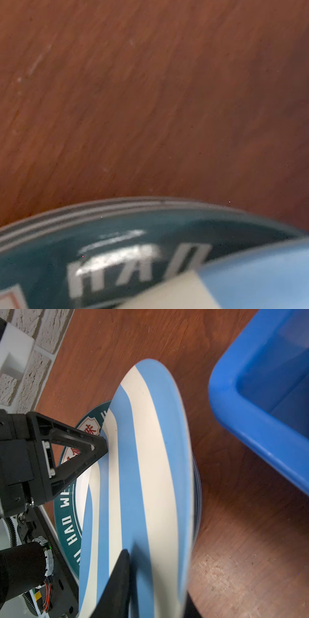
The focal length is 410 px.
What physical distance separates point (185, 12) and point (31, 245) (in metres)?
0.080

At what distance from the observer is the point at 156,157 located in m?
0.126

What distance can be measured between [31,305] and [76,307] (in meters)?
0.011

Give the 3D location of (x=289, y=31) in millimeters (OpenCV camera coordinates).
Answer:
(39, -34, 144)

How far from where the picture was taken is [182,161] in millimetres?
130

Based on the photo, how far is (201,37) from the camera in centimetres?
13.1

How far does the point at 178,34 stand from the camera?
0.419 feet

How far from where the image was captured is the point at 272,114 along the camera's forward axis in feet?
0.470

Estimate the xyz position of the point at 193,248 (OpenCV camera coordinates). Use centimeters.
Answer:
(0.8, 2.0, 9.4)

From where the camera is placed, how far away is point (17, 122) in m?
0.108

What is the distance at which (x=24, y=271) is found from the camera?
0.078m

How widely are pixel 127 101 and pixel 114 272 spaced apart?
0.164 feet

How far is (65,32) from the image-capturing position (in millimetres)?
113

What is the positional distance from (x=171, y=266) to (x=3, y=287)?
0.037 m

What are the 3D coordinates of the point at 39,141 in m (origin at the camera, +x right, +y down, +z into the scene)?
(-0.032, -0.003, 0.111)

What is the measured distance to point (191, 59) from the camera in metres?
0.130
